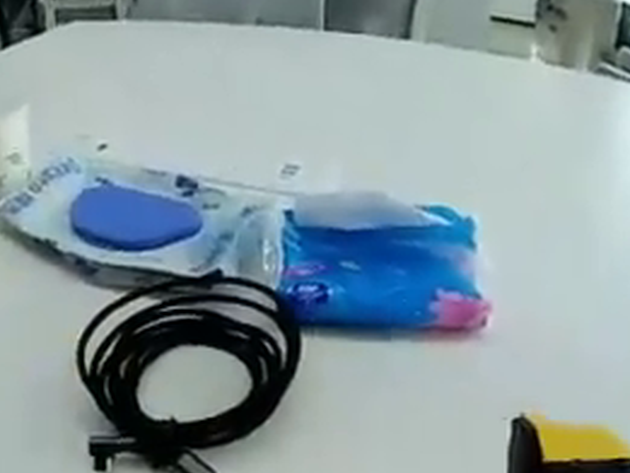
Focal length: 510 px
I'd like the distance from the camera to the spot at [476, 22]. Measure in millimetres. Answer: 2990 mm.
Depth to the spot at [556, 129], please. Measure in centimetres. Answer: 63.8 cm.
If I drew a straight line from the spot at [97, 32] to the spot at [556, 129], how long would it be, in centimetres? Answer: 91.6 cm.
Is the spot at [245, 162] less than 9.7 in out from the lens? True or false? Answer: False.
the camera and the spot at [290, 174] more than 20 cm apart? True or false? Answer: True.
